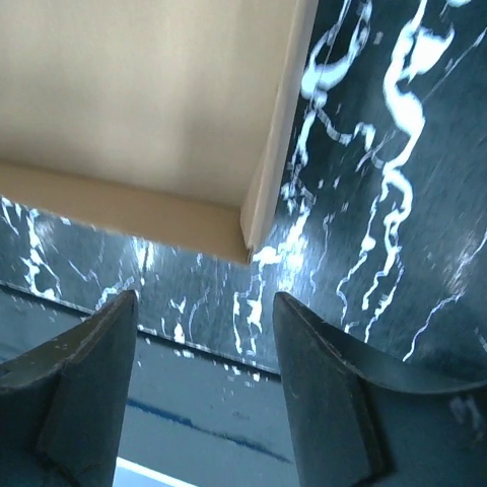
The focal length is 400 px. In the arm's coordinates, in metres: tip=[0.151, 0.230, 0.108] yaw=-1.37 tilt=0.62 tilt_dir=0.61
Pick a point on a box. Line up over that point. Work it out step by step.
Box: at (136, 117)
Going straight down, the gripper lands at: (230, 262)
Gap right in the picture ~ -0.068 m
Gap up in the picture ~ 0.067 m
Picture right, in the arm's axes = (cos(yaw), sin(yaw)) = (cos(-1.37), sin(-1.37)) = (0.199, -0.980)
Picture up, in the arm's axes = (-sin(yaw), cos(yaw)) = (0.980, 0.199)
Move = gap right * picture right + gap up * picture up = -0.068 * (0.199, -0.980) + 0.067 * (0.980, 0.199) = (0.052, 0.080) m
New position = tip + move = (0.151, 0.230) + (0.052, 0.080) = (0.203, 0.310) m
Distance to move = sqrt(0.052**2 + 0.080**2) = 0.095 m
Lined up before moving (within 0.02 m)? 0.095 >= 0.02, so no
